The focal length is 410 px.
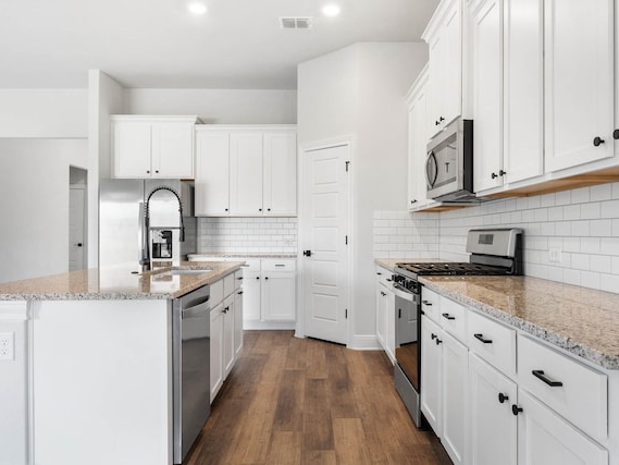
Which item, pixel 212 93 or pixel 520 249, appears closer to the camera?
pixel 520 249

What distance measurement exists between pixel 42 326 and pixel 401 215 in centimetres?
315

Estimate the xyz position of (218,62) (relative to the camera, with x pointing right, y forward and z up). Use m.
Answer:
(-1.03, 4.62, 1.92)

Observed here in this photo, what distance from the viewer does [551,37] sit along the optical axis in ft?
5.16

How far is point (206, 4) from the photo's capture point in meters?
3.47

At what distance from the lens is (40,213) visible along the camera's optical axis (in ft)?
21.5

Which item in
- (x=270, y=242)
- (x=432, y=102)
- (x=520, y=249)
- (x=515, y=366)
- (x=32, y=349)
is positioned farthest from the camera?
(x=270, y=242)

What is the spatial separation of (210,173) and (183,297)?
10.9ft

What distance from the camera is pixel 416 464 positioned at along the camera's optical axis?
2.05m

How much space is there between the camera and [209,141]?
5093mm

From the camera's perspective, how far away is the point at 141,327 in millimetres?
1881

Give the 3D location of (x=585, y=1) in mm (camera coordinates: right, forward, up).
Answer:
(939, 1358, 784)

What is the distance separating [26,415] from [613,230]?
268cm

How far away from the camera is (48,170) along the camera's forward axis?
6709 millimetres

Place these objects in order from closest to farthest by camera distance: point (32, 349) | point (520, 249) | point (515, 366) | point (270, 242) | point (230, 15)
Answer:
point (515, 366) → point (32, 349) → point (520, 249) → point (230, 15) → point (270, 242)

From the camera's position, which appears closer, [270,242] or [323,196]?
[323,196]

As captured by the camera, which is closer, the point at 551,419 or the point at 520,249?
the point at 551,419

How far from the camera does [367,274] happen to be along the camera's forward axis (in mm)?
4101

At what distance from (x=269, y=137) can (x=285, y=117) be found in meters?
0.56

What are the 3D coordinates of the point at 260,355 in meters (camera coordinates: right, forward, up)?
(-0.47, 3.93, -1.19)

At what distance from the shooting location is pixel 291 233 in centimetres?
540

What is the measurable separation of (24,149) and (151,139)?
263cm

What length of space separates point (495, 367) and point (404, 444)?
3.56 feet
